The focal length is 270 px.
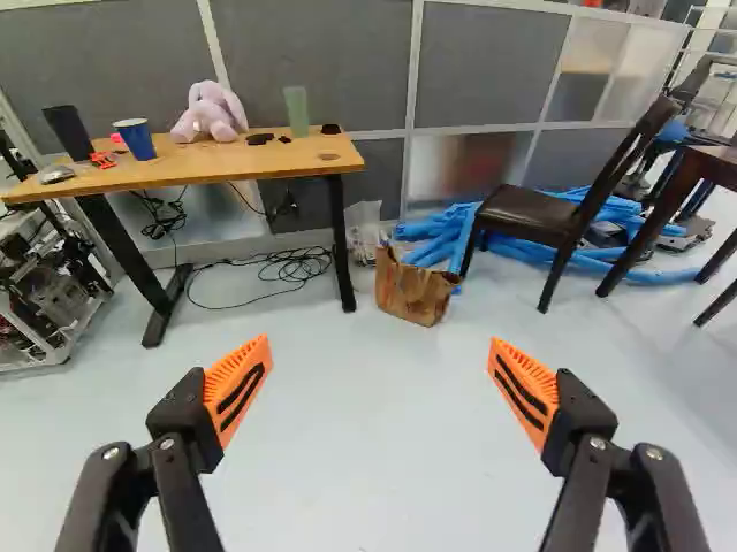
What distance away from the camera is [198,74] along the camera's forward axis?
1.107 meters

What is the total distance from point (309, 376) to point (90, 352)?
37.55 inches

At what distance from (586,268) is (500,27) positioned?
1331 millimetres

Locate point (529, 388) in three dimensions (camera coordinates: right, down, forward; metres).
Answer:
(0.073, 0.050, 0.133)

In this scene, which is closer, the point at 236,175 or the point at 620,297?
the point at 236,175

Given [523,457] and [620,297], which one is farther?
[620,297]

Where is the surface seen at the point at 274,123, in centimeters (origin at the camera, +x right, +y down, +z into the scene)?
(-49.8, -77.6, 129.6)

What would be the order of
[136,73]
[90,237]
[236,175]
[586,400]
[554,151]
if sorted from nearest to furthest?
[586,400]
[236,175]
[136,73]
[90,237]
[554,151]

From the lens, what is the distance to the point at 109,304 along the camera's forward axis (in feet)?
4.431

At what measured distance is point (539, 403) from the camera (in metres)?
0.125

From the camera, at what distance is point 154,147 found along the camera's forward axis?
99.1 centimetres

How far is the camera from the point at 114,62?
1029 millimetres

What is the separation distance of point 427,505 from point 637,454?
2.897 feet

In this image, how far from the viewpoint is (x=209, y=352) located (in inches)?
45.29

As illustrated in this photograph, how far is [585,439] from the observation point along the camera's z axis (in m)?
0.106

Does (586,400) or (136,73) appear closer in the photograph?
(586,400)

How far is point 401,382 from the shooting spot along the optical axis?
1065 millimetres

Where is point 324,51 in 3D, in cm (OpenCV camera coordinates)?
(-23.7, -101.4, 116.4)

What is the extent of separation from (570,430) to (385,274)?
1.132 m

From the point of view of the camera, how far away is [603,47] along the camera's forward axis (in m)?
1.429

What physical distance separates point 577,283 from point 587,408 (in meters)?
1.762

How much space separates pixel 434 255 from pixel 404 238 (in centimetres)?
27.7

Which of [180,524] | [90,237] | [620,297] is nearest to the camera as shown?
[180,524]
